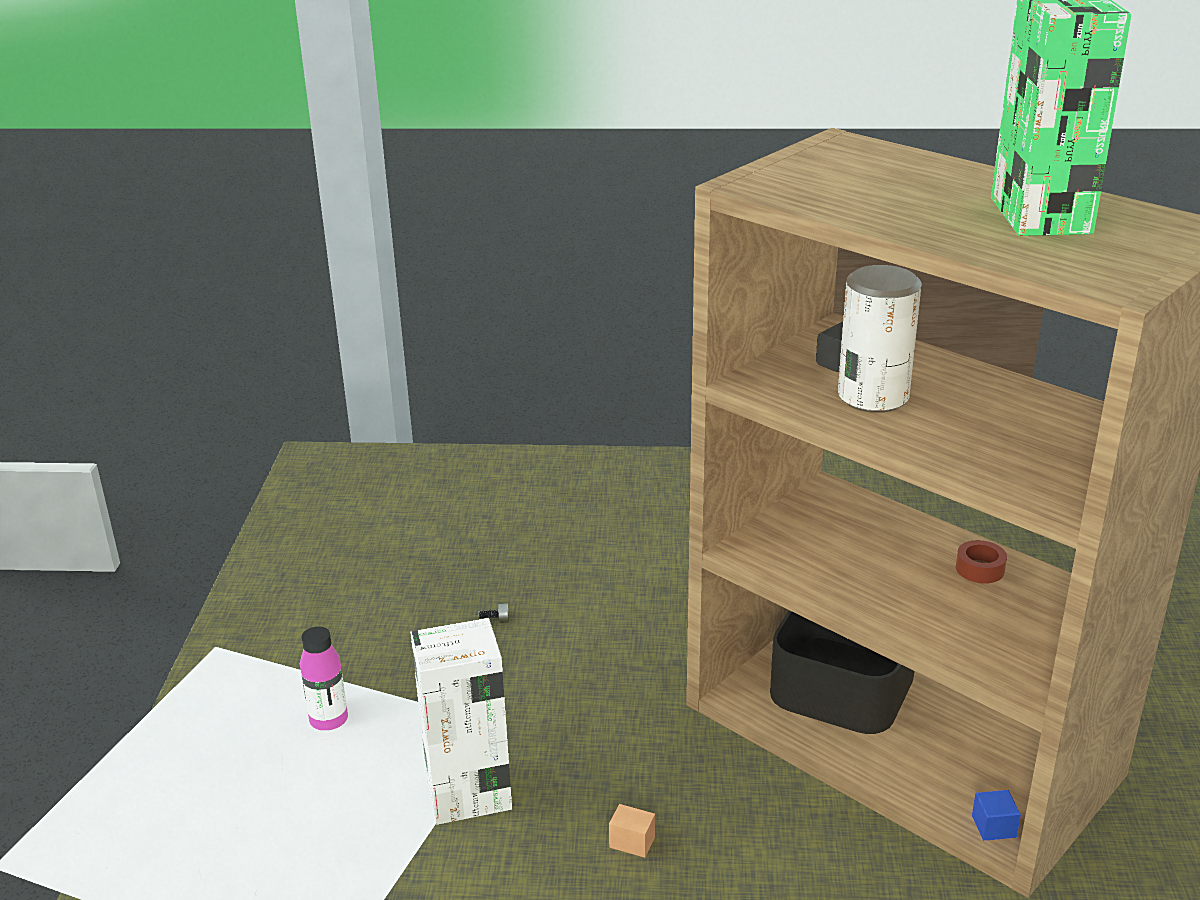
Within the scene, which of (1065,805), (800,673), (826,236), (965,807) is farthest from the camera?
(800,673)

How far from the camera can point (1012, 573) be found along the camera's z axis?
1.393m

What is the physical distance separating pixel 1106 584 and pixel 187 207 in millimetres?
4376

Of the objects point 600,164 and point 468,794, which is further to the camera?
point 600,164

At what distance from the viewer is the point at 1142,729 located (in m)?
1.504

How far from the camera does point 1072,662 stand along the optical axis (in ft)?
3.826

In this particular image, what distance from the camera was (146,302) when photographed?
4.281 meters

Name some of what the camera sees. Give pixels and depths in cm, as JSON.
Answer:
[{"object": "block", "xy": [996, 815], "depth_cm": 133.3}, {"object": "bolt", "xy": [499, 613], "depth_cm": 167.1}]

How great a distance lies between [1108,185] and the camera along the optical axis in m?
4.994

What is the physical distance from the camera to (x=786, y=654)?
147.8 centimetres

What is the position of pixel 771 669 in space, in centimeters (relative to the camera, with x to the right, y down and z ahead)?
(18.8, 24.0, 152.3)

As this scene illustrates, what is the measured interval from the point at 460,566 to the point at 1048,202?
928 mm

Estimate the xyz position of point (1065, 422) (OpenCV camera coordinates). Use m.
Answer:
(0.421, -0.025, 1.260)

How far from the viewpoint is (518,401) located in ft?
12.117

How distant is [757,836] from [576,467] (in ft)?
2.399

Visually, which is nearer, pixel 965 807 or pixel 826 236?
pixel 826 236

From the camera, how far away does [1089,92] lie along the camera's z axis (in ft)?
3.511

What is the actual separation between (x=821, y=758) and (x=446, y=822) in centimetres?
39.2
